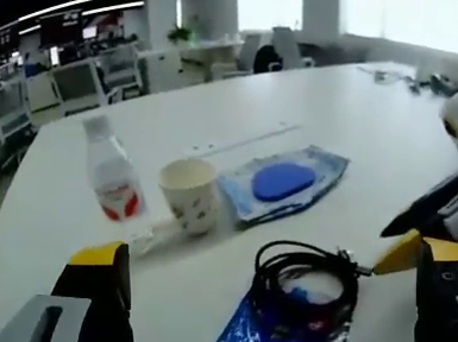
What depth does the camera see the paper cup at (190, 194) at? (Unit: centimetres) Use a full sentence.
The range from the camera to the paper cup at (190, 194) is 27 centimetres.
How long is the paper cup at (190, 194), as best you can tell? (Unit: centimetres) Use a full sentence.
Physically, the paper cup at (190, 194) is about 10 centimetres in length.
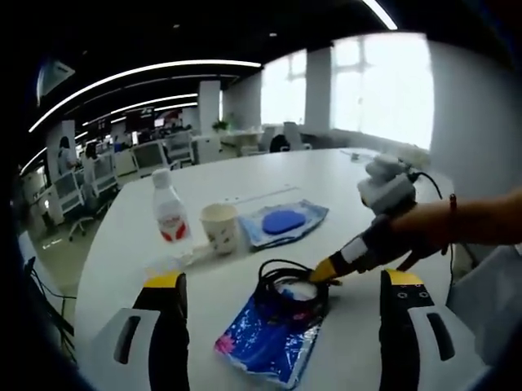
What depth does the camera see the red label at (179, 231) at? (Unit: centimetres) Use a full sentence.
The range from the camera to the red label at (179, 231) is 24 centimetres.
